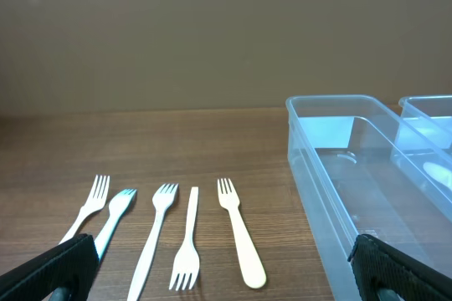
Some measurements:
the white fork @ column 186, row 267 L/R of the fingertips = left
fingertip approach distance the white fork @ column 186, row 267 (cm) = 12.5
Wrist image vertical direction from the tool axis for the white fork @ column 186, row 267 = down
